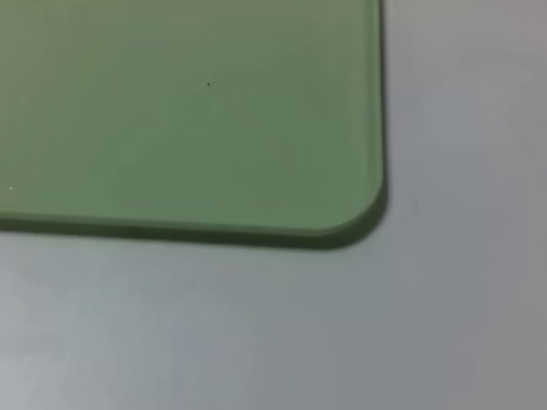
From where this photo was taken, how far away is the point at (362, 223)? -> ~0.381 meters
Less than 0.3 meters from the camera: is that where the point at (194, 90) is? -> no
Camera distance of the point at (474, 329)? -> ~0.359 meters
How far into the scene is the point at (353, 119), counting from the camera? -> ~0.407 meters
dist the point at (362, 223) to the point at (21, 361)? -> ~0.162 meters
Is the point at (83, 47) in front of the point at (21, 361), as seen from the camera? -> no
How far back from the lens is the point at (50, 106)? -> ~0.404 meters
